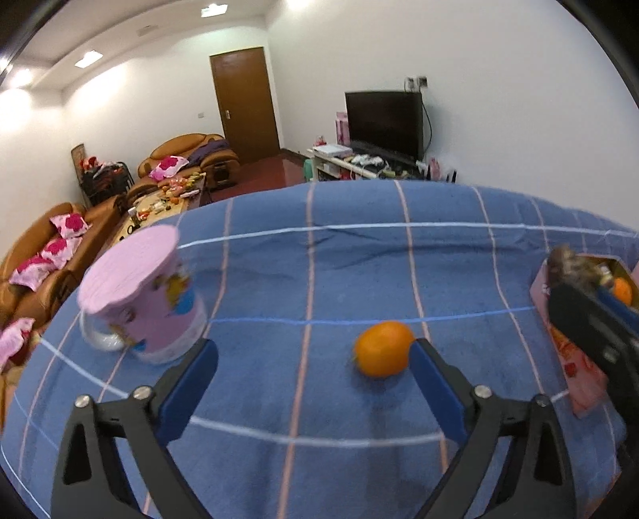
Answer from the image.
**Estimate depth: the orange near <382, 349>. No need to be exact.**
About 0.14 meters

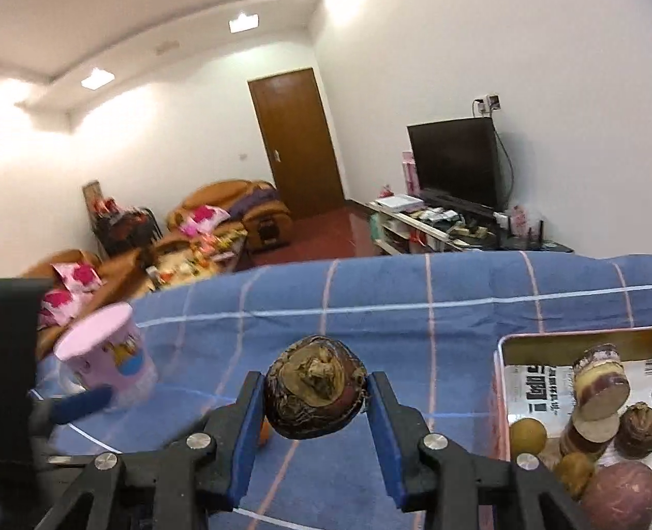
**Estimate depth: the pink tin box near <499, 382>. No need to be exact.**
About 0.15 meters

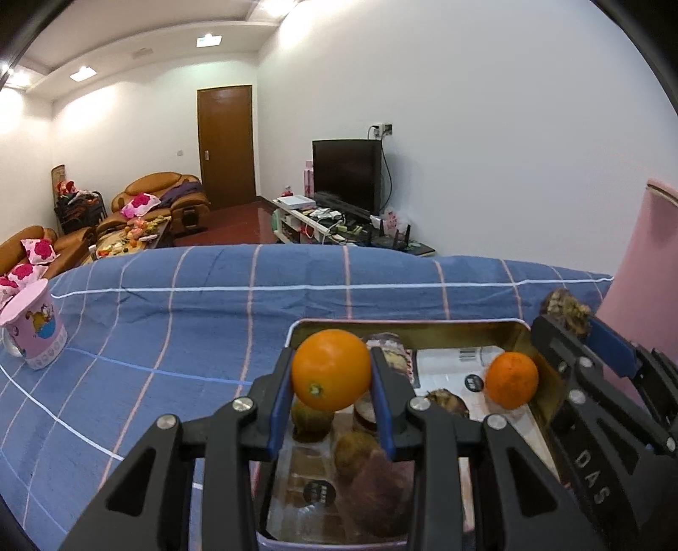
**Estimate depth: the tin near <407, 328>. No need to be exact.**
About 0.19 meters

